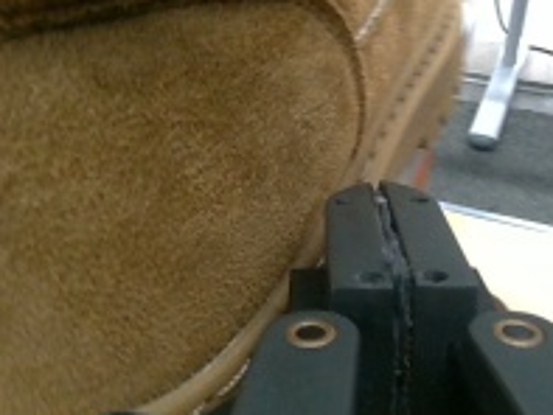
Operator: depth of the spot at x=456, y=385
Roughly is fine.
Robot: 8 cm.
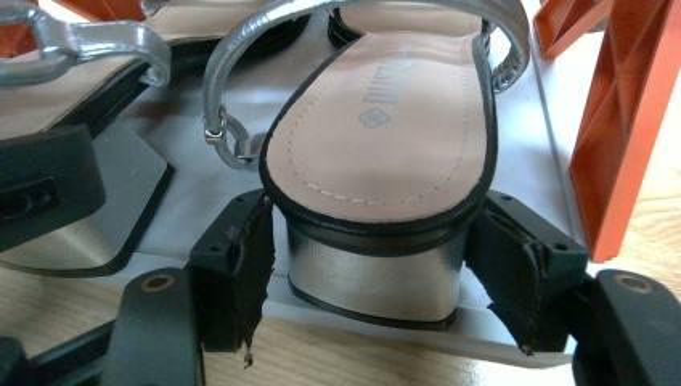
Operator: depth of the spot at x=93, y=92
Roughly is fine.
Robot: 9 cm.
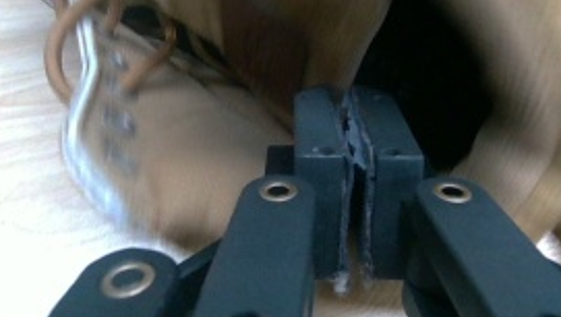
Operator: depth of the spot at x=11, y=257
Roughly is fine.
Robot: 19 cm.
